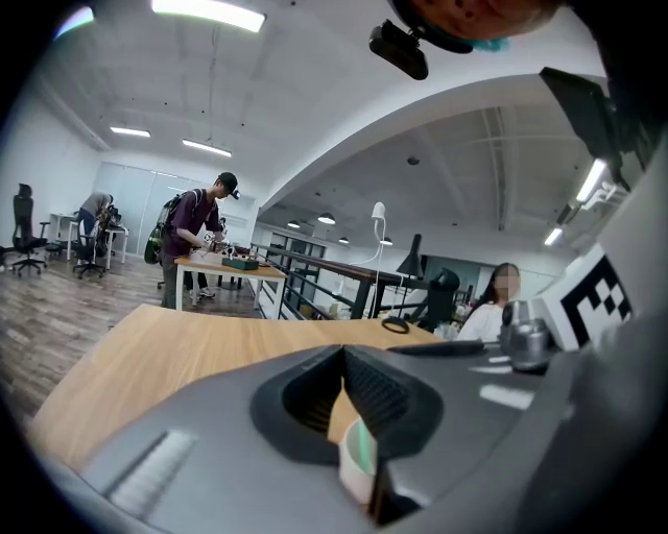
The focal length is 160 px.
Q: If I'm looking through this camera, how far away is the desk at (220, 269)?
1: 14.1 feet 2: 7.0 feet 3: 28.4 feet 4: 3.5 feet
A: 4
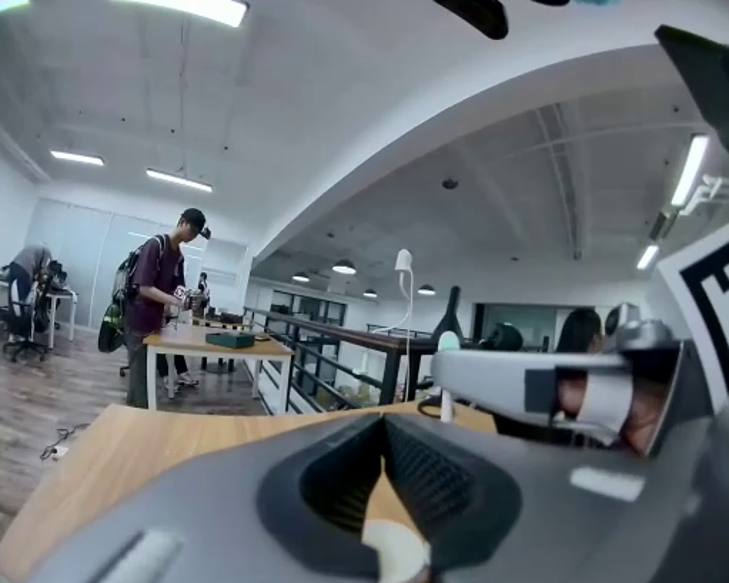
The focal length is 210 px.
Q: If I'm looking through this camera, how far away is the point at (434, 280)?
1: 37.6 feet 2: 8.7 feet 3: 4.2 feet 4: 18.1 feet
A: 4
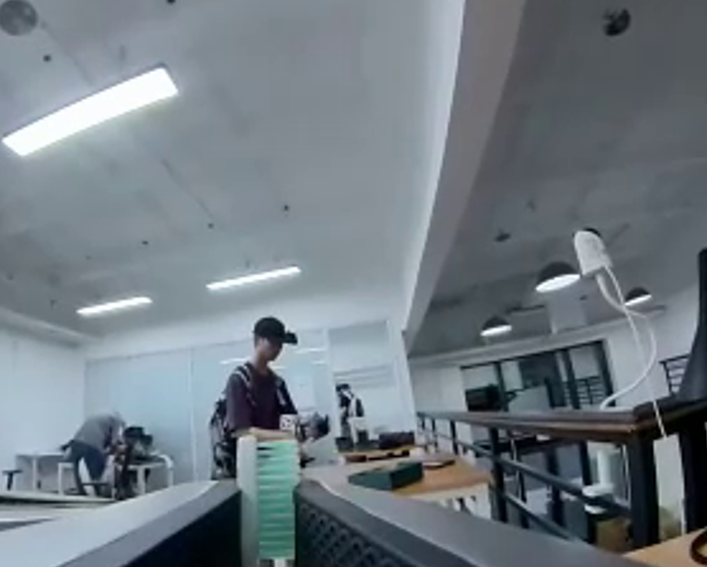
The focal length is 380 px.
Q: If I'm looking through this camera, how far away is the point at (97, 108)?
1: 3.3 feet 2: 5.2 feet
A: 2
